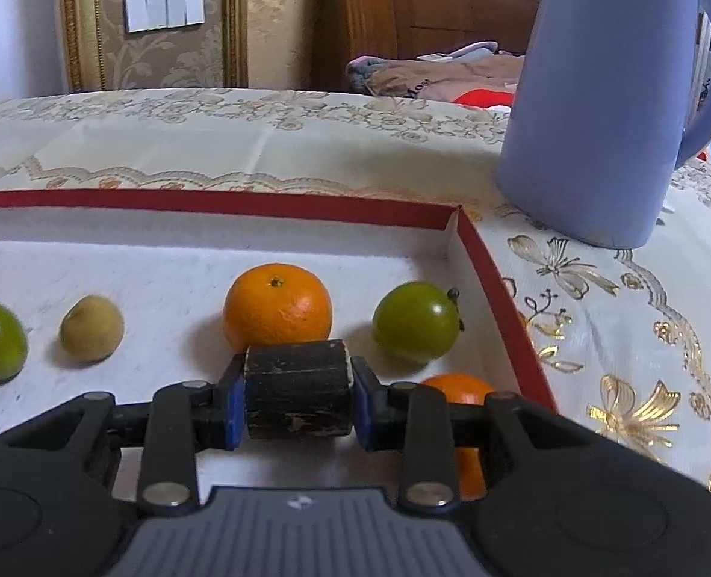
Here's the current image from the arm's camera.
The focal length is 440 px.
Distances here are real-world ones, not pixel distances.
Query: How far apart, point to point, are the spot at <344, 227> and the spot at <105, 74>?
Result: 78.0 centimeters.
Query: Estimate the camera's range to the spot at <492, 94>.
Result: 96.4 centimeters.
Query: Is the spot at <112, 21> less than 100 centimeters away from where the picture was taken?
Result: Yes.
